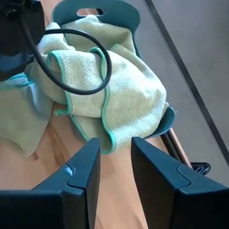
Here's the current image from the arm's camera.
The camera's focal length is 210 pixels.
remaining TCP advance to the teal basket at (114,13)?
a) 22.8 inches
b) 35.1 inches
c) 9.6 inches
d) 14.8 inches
d)
